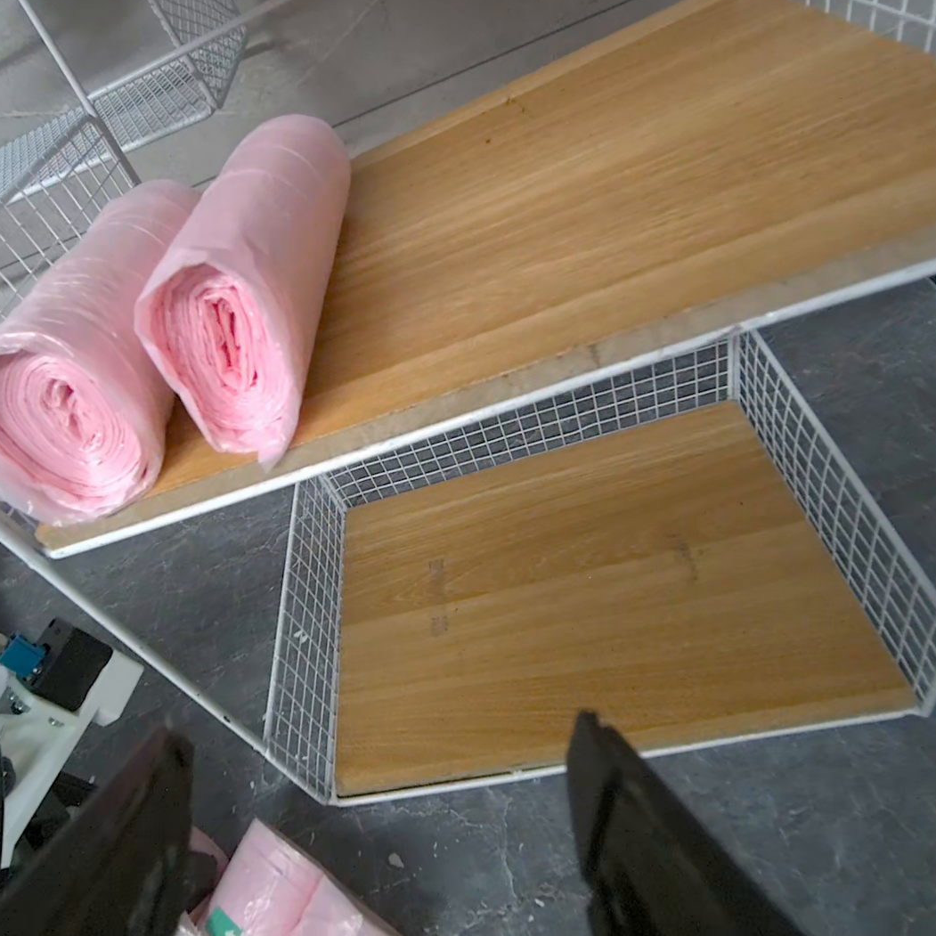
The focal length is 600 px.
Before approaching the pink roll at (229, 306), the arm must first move four centimetres to the left and four centimetres up.
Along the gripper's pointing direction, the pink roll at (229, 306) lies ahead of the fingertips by nine centimetres.
